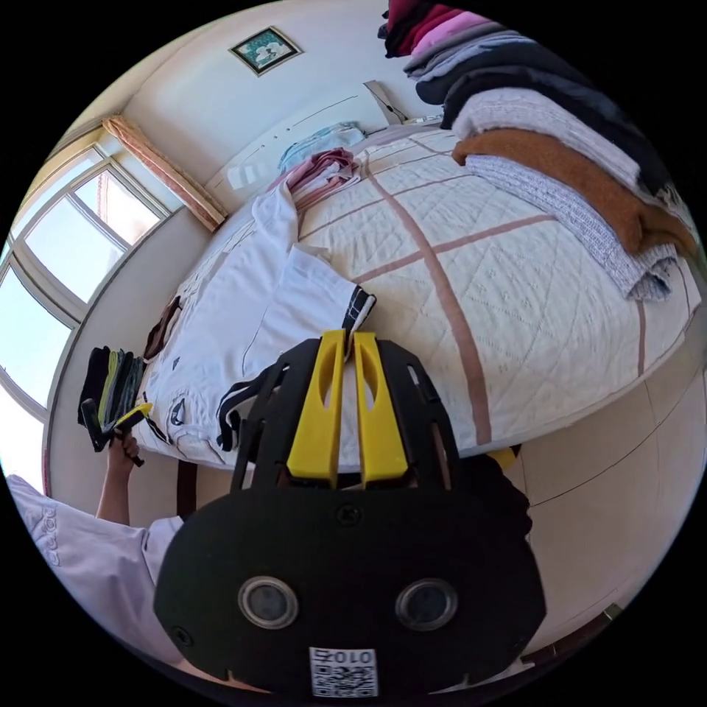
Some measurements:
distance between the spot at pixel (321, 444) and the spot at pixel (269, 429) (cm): 2.0
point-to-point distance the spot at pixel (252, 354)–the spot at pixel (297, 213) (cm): 53.5
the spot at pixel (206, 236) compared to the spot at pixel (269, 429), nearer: spot at pixel (269, 429)
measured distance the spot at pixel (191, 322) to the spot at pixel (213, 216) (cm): 233.0
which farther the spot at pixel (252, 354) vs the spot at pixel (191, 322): spot at pixel (191, 322)
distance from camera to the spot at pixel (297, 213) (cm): 55.4
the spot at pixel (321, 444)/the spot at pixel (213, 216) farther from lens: spot at pixel (213, 216)
